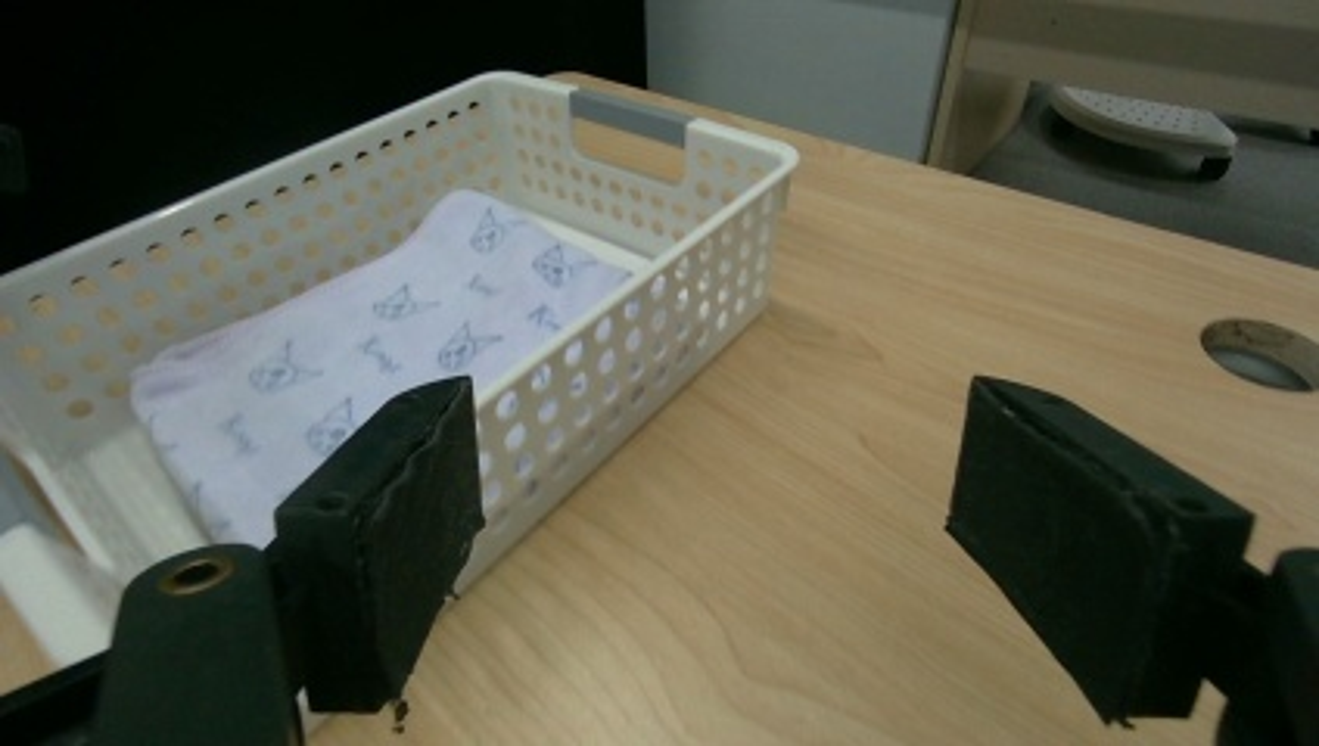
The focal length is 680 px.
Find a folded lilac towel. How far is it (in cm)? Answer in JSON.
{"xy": [359, 334], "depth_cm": 30.0}
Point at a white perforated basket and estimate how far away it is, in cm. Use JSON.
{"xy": [682, 247], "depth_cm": 24.3}
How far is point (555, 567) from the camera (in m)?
0.242
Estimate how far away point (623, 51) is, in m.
1.327
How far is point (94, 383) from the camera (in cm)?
29.1
